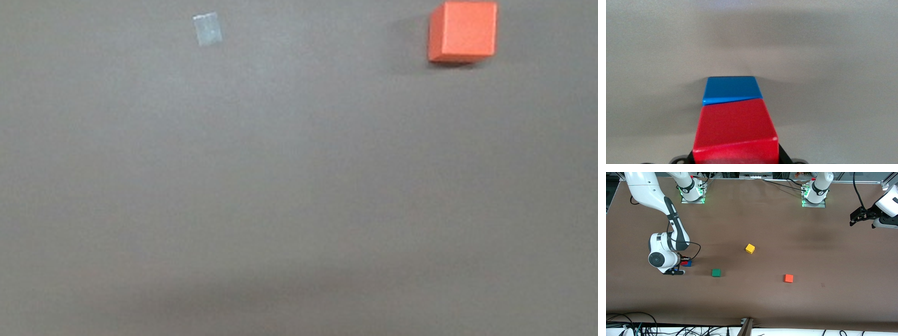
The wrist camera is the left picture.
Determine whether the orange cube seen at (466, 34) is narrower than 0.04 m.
no

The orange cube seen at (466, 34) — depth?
approx. 0.541 m

